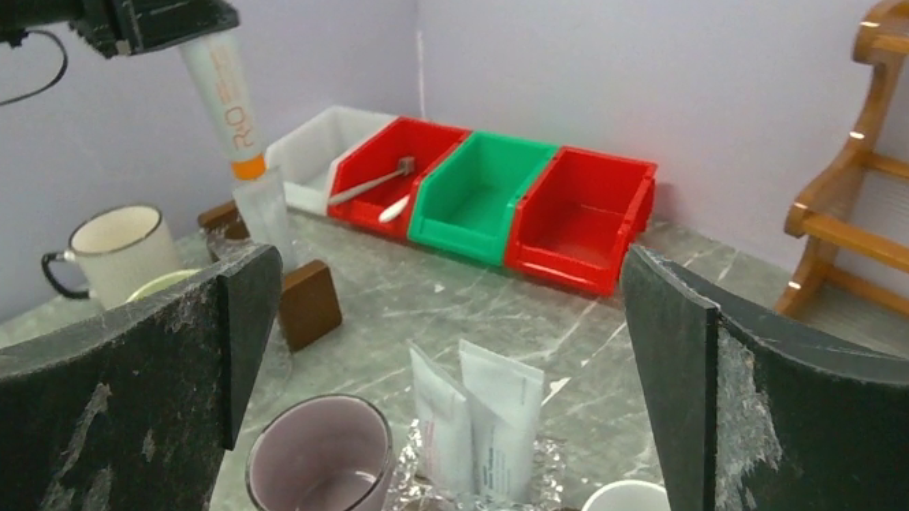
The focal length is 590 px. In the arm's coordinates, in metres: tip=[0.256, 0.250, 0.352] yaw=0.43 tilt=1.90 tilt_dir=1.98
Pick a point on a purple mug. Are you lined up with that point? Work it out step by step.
Purple mug: pixel (321, 450)
Spot straight below the gripper: below the picture
Error right in the picture ≈ -0.114 m
Error up in the picture ≈ 0.142 m
Picture right, in the arm's axes = (cos(yaw), sin(yaw)) = (cos(0.43), sin(0.43)) = (0.909, 0.417)
Picture up, in the arm's axes = (-sin(yaw), cos(yaw)) = (-0.417, 0.909)
Move = error right × picture right + error up × picture up = -0.114 × (0.909, 0.417) + 0.142 × (-0.417, 0.909) = (-0.163, 0.082) m
Target = tip + move = (0.256, 0.250) + (-0.163, 0.082) = (0.093, 0.332) m
Length of the move = √((-0.163)² + 0.082²) = 0.182 m
Lined up (within 0.02 m)? 0.182 ≥ 0.02, so no
